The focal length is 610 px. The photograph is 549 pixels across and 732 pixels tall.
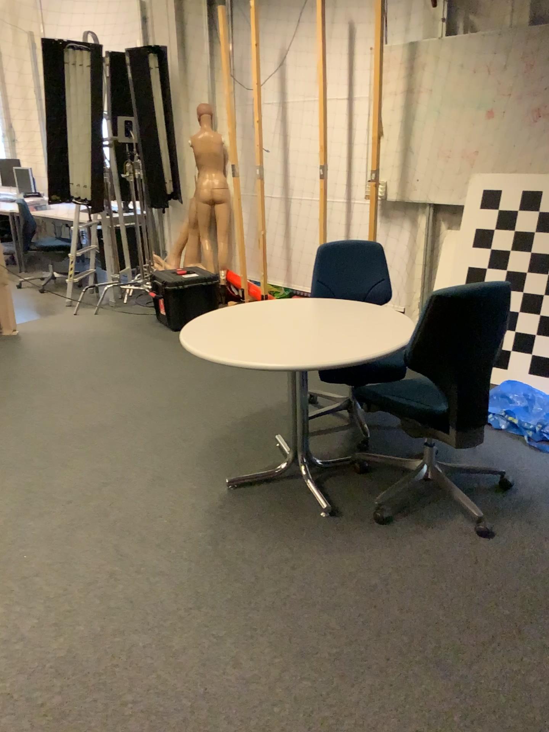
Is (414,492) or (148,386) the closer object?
(414,492)

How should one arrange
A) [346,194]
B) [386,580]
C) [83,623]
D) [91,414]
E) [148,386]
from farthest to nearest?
[346,194]
[148,386]
[91,414]
[386,580]
[83,623]

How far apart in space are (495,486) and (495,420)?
71 cm

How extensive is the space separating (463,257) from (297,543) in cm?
237

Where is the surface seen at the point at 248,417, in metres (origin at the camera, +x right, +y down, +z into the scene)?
(-0.14, 0.33, 3.41)

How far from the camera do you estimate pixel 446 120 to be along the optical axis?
3.94 m

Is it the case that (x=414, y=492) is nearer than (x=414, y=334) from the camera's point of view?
No

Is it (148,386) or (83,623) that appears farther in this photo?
(148,386)

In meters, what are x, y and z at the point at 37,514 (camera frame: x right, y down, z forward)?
(-0.99, 0.66, 2.55)

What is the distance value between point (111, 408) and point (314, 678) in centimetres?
217

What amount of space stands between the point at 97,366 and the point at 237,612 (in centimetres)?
257

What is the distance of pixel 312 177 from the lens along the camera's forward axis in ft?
15.9

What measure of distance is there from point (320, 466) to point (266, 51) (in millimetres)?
3514

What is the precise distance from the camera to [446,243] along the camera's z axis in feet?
13.3

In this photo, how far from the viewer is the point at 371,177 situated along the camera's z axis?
422 centimetres

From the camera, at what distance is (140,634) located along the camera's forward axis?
1922 mm

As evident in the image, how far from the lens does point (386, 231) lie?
4469 mm

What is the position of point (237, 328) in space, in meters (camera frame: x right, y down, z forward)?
(-0.15, -0.12, 2.53)

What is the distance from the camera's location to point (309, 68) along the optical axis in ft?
15.0

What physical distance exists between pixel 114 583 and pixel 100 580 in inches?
2.2

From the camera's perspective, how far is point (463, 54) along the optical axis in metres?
3.79

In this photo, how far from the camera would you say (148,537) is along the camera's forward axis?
94.3 inches

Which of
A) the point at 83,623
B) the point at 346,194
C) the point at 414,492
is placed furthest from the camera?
the point at 346,194
